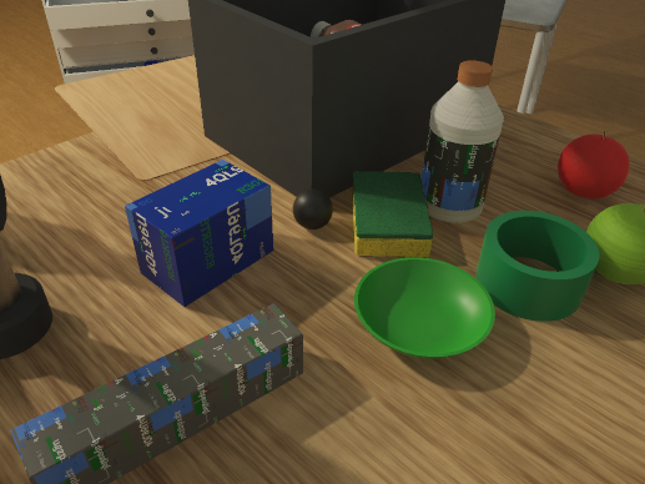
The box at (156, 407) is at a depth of 362 millimeters.
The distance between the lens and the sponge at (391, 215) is 554 millimeters.
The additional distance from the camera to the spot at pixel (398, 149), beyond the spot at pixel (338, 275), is 140 millimeters.
